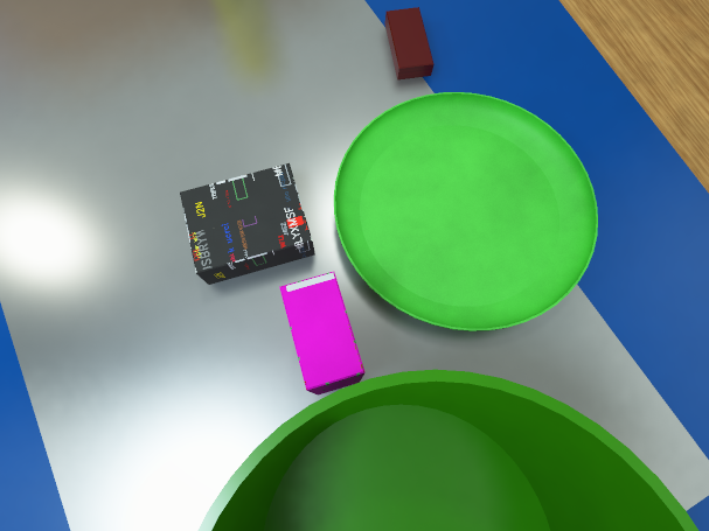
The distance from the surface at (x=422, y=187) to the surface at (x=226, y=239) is 151 mm.
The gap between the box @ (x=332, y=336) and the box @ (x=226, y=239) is 43 mm.
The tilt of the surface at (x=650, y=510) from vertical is 2 deg.
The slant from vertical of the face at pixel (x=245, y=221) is 90 deg.
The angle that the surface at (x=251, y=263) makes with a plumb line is 1 deg.
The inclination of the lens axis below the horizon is 72 deg.
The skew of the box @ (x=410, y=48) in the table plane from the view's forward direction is 12 deg.
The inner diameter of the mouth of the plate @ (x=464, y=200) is 184 mm.
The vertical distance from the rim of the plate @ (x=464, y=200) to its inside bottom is 16 mm.
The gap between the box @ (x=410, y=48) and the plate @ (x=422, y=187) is 32 mm.
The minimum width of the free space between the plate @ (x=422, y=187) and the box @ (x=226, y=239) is 19 mm.
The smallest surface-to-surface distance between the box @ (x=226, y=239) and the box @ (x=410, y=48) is 127 mm.
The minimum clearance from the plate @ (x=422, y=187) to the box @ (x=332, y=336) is 24 mm.
